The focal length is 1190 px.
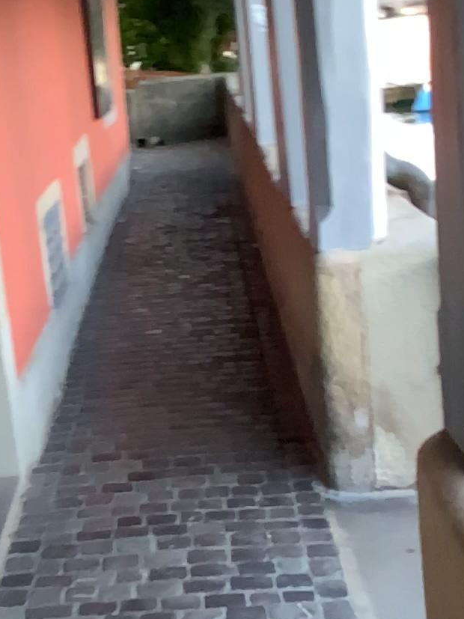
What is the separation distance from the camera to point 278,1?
3467 millimetres

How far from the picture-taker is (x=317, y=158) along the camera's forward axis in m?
3.54

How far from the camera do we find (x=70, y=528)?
355 cm

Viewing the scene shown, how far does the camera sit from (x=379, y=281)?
11.9 ft

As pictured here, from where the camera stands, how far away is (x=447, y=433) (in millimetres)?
1835

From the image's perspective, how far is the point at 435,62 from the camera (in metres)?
1.72

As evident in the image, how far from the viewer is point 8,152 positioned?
4.14 metres

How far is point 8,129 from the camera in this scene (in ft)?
13.6

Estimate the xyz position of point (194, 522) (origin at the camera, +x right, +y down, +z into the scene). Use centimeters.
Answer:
(-11, 64, 355)

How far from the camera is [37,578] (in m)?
3.23
